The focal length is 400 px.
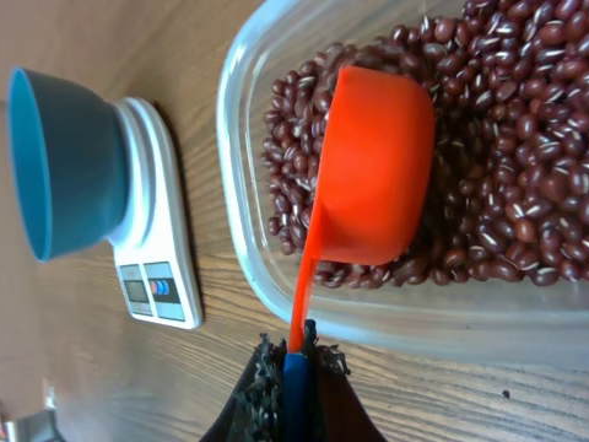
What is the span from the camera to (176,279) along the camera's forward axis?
0.341 m

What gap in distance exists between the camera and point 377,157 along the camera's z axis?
10.0 cm

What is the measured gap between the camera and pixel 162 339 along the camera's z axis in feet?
1.404

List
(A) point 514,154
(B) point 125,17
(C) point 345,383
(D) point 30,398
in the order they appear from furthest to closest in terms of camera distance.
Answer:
(D) point 30,398 → (B) point 125,17 → (A) point 514,154 → (C) point 345,383

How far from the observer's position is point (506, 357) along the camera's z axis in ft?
0.292

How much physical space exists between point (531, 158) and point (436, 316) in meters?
0.054

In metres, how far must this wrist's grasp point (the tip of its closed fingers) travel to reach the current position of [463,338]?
0.040

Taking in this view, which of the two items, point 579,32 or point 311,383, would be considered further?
point 579,32

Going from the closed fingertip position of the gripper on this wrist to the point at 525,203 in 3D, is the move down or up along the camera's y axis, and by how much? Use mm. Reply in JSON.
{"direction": "up", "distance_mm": 40}

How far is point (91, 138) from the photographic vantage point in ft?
1.026

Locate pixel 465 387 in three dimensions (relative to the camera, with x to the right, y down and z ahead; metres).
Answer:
(0.076, 0.074, 0.174)

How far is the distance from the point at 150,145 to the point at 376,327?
28.4 centimetres

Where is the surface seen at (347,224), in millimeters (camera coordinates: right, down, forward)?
(14, 1, 103)

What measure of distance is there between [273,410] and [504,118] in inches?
4.34

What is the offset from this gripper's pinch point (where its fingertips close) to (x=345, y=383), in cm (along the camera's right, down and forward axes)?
(0.7, -0.5, -2.3)

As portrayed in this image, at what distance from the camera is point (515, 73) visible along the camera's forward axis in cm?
12.0

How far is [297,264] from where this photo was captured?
0.161 m

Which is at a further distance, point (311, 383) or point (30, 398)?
point (30, 398)

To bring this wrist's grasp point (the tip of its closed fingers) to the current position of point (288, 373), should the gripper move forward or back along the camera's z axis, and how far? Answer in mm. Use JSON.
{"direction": "back", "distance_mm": 19}

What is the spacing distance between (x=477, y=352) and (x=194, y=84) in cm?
30.1

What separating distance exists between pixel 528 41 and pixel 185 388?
398 mm

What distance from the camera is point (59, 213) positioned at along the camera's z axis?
0.989 feet

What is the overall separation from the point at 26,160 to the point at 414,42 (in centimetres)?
41.7

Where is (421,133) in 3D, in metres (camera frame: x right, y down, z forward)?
(0.034, -0.023, 0.104)

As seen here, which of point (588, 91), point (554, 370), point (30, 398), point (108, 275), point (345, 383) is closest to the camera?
point (345, 383)

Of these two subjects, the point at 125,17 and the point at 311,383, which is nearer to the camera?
the point at 311,383

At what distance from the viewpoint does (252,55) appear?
14.8 cm
